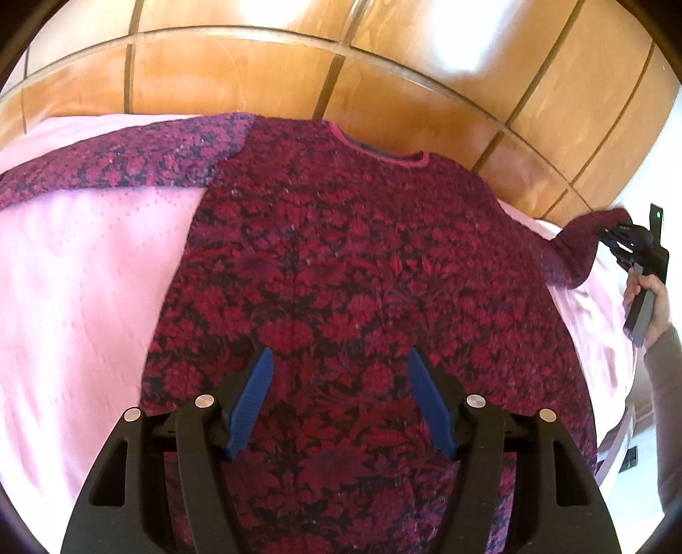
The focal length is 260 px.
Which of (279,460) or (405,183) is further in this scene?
(405,183)

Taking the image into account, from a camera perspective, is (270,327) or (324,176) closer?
(270,327)

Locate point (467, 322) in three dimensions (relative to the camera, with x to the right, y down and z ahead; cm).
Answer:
(10.2, 2.9, 19.4)

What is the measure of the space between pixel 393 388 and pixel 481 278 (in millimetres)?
153

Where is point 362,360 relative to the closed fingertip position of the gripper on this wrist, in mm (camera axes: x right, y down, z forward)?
(13, 10, 25)

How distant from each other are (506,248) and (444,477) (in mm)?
269

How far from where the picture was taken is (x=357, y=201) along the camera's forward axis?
0.239 m

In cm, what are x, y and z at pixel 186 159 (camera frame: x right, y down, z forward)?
(-14.8, -12.1, 19.8)

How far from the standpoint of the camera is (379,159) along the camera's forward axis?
322 mm

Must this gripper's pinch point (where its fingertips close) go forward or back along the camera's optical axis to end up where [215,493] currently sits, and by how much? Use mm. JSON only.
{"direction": "back", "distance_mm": 91}

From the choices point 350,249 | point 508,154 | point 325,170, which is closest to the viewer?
point 350,249

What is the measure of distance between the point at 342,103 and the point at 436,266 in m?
0.379

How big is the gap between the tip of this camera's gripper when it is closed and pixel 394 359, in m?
0.048

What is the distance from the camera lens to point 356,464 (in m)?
0.117

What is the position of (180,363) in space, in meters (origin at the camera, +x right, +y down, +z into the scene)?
(-0.085, 0.041, 0.117)

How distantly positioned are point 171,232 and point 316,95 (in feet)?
1.263

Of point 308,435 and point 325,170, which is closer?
point 308,435

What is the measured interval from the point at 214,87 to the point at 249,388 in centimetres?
50.1

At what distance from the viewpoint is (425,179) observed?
12.64 inches

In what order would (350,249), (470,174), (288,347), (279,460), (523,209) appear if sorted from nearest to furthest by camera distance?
(279,460)
(288,347)
(350,249)
(470,174)
(523,209)

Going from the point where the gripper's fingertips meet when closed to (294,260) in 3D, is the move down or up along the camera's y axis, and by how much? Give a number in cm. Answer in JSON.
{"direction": "up", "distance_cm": 5.3}

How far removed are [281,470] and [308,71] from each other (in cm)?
52.3

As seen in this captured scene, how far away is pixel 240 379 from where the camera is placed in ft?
0.284

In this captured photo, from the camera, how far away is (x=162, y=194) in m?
0.186

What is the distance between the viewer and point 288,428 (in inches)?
4.74

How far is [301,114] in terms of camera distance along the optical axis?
1.360 feet

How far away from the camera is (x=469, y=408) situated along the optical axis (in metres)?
0.070
